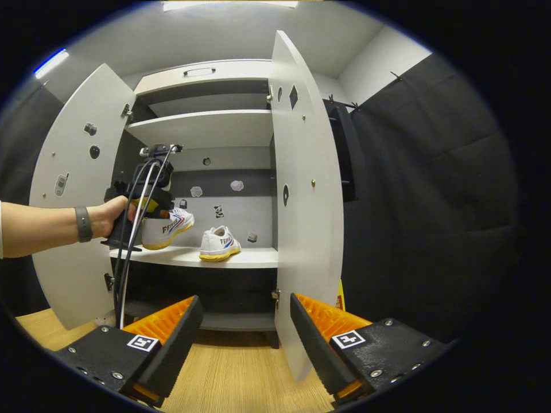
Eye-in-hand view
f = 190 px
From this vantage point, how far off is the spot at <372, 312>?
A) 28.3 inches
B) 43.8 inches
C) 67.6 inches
A) 28.3 inches
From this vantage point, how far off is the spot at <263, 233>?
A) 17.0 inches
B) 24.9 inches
B) 24.9 inches
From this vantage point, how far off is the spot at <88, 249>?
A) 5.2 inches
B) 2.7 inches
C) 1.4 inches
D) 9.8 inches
D) 9.8 inches
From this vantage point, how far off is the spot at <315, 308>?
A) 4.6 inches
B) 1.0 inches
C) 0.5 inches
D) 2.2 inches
A) 4.6 inches
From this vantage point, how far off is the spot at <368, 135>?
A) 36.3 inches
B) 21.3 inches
A) 36.3 inches
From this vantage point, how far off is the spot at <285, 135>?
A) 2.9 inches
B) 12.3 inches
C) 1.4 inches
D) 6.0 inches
B) 12.3 inches
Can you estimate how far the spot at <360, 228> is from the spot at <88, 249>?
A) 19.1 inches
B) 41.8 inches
B) 41.8 inches
